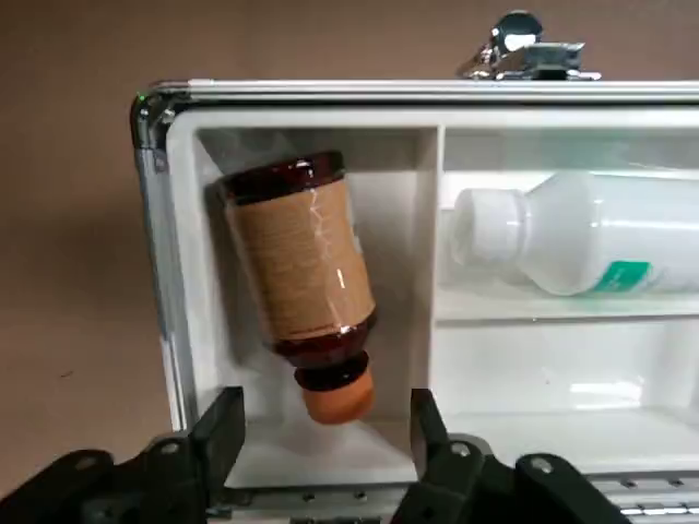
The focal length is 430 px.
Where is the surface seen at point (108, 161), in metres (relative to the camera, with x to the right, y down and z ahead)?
(-0.137, -0.061, 0.237)

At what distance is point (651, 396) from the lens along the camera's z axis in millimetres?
203

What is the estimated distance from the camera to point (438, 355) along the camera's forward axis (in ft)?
0.634

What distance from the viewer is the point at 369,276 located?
175mm

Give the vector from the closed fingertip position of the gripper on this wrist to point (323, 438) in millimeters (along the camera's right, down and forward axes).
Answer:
(-4, 24, 29)

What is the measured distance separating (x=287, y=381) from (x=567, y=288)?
119 millimetres

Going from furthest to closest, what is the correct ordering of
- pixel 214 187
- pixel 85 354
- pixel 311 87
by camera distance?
pixel 85 354
pixel 214 187
pixel 311 87

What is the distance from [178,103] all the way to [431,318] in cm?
10.8

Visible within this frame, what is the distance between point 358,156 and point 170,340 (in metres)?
0.094

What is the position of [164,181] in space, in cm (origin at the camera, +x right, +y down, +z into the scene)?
(-5.8, -2.7, 13.1)

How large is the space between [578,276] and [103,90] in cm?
24.9

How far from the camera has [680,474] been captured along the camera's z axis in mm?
177

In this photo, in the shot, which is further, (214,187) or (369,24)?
(369,24)

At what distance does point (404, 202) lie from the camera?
0.548 feet

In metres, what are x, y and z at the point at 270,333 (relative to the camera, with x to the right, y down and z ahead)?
(-0.028, 0.022, 0.145)

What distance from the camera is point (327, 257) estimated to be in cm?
13.4

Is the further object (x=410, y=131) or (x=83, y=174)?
(x=83, y=174)

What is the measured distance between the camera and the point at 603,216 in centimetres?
13.7

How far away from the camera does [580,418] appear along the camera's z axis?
0.651 ft

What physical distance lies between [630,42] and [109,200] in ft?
1.005

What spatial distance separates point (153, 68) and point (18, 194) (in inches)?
4.25

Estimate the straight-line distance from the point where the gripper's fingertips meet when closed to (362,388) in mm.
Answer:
14

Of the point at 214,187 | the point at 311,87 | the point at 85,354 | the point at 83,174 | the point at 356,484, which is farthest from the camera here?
the point at 85,354

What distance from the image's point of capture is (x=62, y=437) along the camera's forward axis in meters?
0.282

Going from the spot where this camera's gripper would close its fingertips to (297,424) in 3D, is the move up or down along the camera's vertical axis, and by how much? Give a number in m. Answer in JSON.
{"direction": "down", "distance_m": 0.020}

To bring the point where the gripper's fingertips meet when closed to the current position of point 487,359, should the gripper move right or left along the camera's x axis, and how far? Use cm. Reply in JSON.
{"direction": "right", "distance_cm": 7.1}

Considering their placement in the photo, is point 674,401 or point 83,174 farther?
point 83,174
